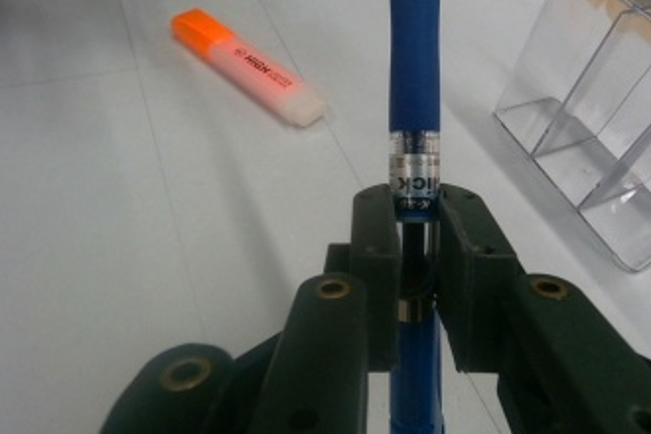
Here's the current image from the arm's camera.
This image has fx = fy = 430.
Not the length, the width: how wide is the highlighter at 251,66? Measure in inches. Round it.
Around 1 in across.
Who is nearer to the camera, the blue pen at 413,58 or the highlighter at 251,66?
That's the blue pen.
